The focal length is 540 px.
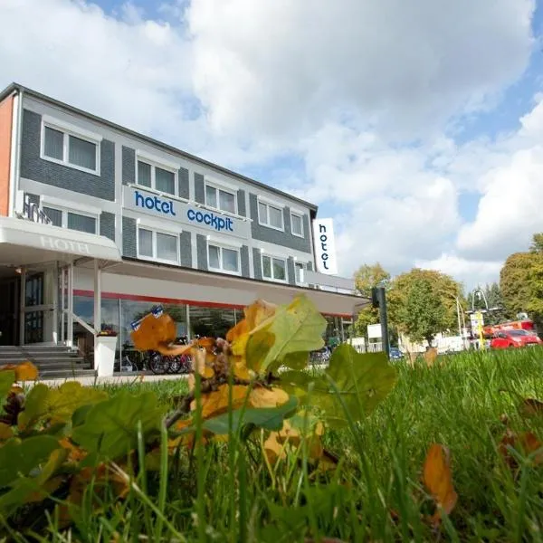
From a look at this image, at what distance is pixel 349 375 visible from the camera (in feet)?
2.82

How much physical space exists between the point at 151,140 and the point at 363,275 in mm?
31197

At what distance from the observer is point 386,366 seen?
33.0 inches

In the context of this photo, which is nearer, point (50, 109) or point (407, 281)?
point (50, 109)

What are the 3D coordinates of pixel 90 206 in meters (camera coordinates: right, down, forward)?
(-6.17, -2.20, 18.23)

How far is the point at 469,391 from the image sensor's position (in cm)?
197

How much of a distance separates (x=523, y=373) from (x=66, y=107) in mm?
18344

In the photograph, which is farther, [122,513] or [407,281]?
[407,281]

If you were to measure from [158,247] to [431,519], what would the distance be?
67.2 ft

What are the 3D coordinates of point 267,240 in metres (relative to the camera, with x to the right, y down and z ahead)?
(-0.20, -1.51, 25.98)

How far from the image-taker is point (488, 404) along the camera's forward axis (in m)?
1.63

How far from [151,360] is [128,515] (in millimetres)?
15879

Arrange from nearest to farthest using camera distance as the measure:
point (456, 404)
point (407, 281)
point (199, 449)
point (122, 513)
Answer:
point (199, 449) → point (122, 513) → point (456, 404) → point (407, 281)

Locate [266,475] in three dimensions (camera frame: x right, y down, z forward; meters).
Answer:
(-0.01, 0.36, 0.95)

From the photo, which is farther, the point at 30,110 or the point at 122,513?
the point at 30,110

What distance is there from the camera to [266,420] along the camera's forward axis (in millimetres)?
628

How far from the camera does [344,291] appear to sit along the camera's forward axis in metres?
26.6

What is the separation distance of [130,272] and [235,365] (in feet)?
54.5

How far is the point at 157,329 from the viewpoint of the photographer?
0.77 metres

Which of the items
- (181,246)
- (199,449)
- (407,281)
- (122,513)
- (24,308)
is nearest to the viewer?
(199,449)

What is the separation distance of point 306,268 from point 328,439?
87.5 ft

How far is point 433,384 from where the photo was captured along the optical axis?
229cm

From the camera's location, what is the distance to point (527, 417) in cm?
121
